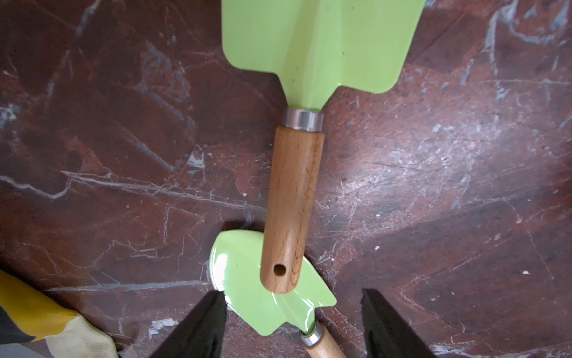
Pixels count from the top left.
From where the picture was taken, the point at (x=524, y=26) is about 8 centimeters away.
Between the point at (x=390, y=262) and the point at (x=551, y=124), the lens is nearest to the point at (x=551, y=124).
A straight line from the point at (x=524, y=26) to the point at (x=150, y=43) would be 15 centimeters long.
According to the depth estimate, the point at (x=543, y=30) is 8 centimeters from the camera.
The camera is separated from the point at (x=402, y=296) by 16 centimeters.
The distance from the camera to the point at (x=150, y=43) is 10 centimeters.
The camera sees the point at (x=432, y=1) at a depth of 8 centimeters.
